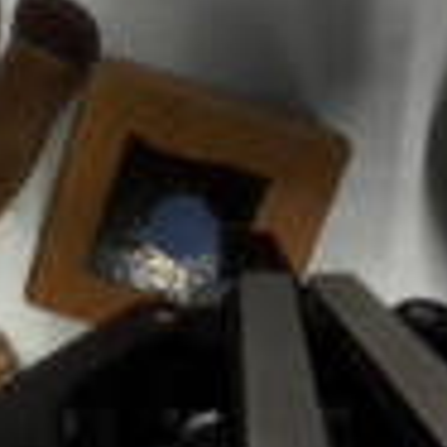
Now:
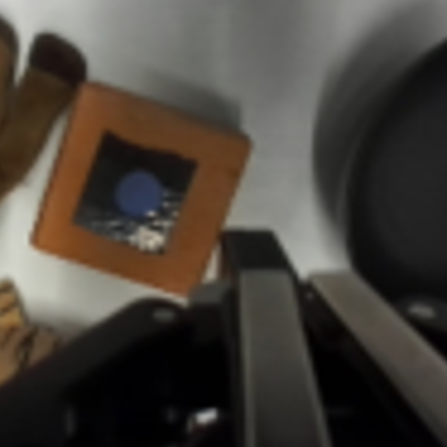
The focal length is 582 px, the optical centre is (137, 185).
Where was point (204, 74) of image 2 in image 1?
[271, 44]
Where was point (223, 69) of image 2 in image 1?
[299, 36]
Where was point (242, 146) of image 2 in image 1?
[335, 153]
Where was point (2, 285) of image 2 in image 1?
out of view
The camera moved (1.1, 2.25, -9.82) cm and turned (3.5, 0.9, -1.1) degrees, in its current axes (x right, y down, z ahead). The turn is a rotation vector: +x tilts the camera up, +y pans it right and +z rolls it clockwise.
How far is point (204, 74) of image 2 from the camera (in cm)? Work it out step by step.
Match in image 1: (271, 44)
Lens distortion: small
With the camera's turn undone = (271, 44) rotated by (-3.5, -0.9, 1.1) degrees = (262, 84)
Shift in x = 262 - 204 = 58 px
Pixels from centre = 262 - 137 = 125 px
Depth = (focal length · move right - pixels from centre · move ahead) / shift = (582 · 1.1 - 125 · (-9.82)) / 58 = (640.2 - (-1227.5)) / 58 = 1867.7 / 58 = 32.2 cm
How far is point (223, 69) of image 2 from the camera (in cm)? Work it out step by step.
Match in image 1: (299, 36)
Lens distortion: small
With the camera's turn undone = (299, 36) rotated by (-3.5, -0.9, 1.1) degrees = (290, 77)
Shift in x = 290 - 223 = 67 px
Pixels from centre = 290 - 137 = 153 px
Depth = (focal length · move right - pixels from centre · move ahead) / shift = (582 · 1.1 - 153 · (-9.82)) / 67 = (640.2 - (-1502.46)) / 67 = 2142.66 / 67 = 32.0 cm
